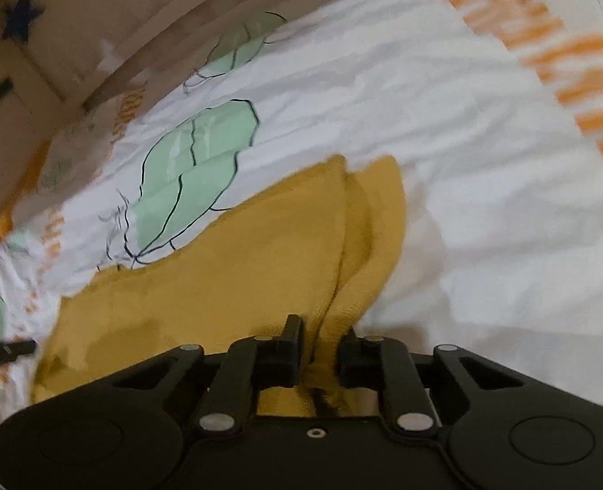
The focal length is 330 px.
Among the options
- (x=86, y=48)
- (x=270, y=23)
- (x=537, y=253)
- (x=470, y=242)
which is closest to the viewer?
(x=537, y=253)

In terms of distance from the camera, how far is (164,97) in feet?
2.448

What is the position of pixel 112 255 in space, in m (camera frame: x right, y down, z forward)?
(-0.248, 0.013, 0.394)

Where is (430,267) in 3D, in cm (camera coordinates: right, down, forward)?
(6.0, 1.1, 14.9)

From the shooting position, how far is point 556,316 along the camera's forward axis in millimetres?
102

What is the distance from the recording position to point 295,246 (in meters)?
0.166

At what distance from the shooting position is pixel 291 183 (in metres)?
0.206

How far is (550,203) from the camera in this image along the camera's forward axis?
0.425 ft

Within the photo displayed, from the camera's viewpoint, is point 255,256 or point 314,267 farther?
point 255,256

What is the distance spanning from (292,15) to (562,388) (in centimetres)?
77.6

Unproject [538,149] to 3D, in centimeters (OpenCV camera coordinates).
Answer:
(13.2, -5.4, 14.9)

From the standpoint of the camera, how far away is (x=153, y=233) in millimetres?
349

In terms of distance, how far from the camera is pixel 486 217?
5.78 inches

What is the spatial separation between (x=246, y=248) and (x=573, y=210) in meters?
0.176

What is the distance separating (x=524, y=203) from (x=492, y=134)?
59 millimetres

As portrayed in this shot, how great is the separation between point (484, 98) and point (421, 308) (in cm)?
15.8

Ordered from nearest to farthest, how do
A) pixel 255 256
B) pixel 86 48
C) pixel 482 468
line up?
pixel 482 468, pixel 255 256, pixel 86 48

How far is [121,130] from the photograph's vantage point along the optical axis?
79.3 centimetres

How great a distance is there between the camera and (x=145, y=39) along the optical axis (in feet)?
2.892

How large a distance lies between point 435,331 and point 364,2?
1.776 feet

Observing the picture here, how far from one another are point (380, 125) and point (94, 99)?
1.309 meters

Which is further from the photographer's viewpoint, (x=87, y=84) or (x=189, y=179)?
(x=87, y=84)

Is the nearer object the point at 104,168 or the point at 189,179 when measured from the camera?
the point at 189,179
